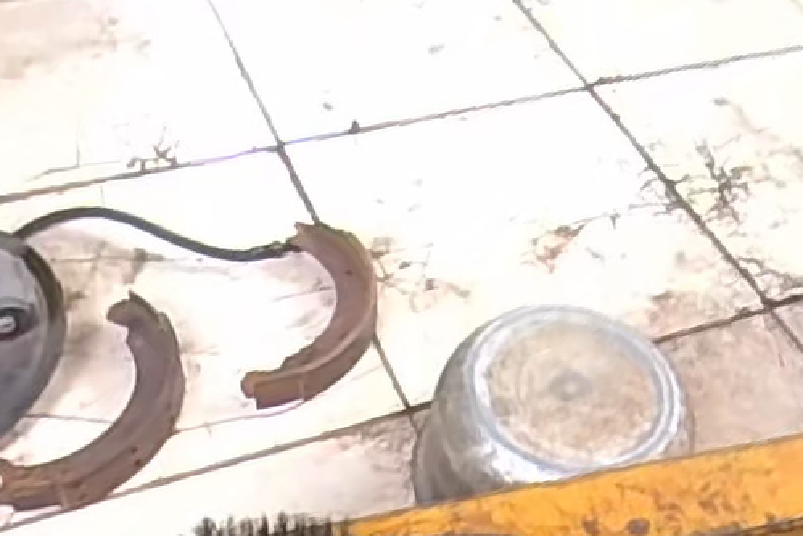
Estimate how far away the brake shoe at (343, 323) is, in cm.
102.3
